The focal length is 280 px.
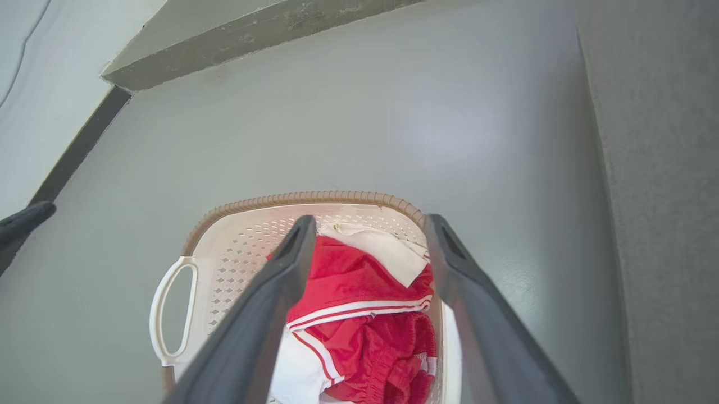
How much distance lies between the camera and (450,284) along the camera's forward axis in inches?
3.21

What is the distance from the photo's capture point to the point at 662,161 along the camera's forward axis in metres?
0.18

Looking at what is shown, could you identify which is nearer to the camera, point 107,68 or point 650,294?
point 650,294

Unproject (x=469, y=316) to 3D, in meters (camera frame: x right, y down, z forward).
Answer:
(0.029, 0.030, 0.070)

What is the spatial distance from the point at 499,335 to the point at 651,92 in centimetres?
24.9

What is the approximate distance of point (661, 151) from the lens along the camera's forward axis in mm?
181

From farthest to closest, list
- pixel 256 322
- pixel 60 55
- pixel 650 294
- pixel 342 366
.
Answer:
1. pixel 60 55
2. pixel 342 366
3. pixel 650 294
4. pixel 256 322

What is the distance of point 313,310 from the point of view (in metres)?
0.25

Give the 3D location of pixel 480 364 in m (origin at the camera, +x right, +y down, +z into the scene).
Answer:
(0.028, 0.038, 0.062)

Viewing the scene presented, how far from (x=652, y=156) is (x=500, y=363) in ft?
0.76

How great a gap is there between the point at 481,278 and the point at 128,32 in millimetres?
967

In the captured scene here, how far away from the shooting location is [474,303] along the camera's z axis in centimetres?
7.1

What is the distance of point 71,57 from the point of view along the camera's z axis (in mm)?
632

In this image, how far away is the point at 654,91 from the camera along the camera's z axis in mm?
188

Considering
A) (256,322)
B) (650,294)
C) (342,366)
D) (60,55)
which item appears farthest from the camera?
(60,55)

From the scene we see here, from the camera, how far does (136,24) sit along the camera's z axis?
66.2cm

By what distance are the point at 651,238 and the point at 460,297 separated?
20.7 centimetres

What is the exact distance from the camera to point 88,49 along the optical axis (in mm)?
641

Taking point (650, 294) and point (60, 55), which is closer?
point (650, 294)

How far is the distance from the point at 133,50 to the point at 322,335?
0.83 m

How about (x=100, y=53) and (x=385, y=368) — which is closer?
(x=385, y=368)

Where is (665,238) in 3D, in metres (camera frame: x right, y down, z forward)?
(0.205, 0.024, 0.172)
